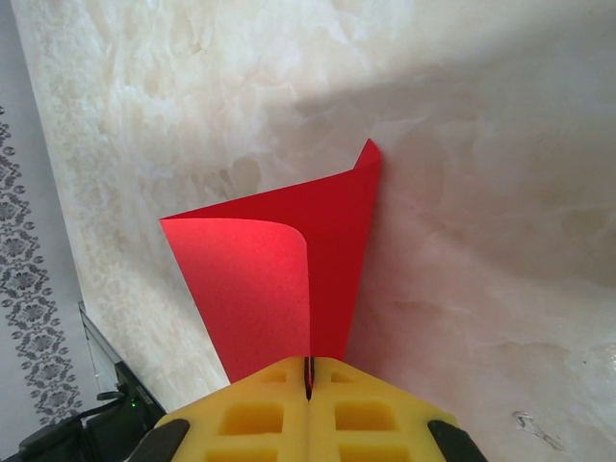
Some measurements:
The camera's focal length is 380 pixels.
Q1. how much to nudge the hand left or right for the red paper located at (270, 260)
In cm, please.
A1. Left 1.2 cm

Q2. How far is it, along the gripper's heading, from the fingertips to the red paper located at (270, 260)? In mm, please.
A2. 31 mm

